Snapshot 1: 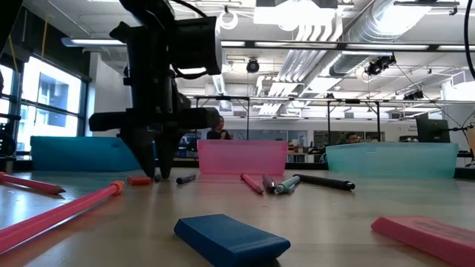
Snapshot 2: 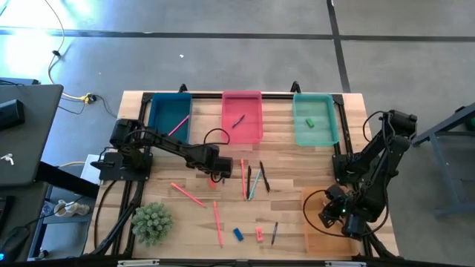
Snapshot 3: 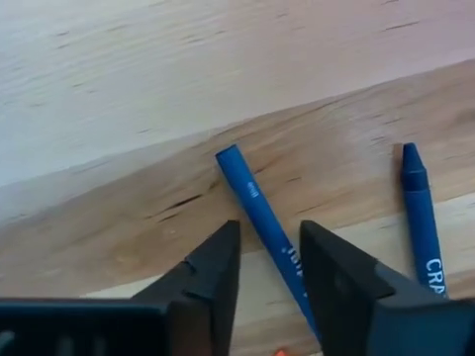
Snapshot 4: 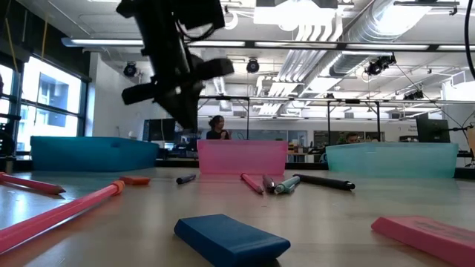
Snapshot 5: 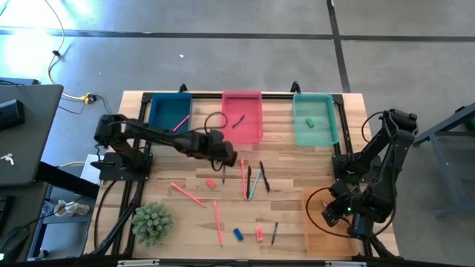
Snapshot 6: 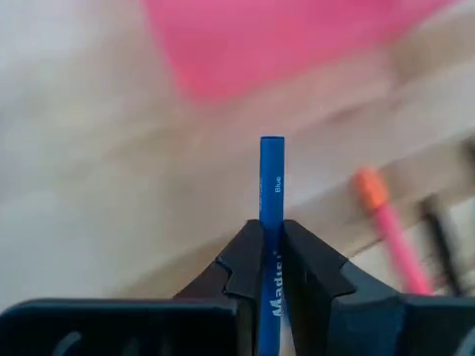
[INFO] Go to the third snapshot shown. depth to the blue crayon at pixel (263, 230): 4.2 in
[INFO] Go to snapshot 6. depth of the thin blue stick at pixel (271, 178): 3.9 in
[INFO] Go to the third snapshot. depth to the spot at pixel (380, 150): 4.2 in
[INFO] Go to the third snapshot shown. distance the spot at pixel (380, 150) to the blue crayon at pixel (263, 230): 1.9 in
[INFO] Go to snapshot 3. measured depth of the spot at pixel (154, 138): 4.3 in
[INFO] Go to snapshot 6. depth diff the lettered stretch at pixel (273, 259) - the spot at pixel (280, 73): -4.1 in
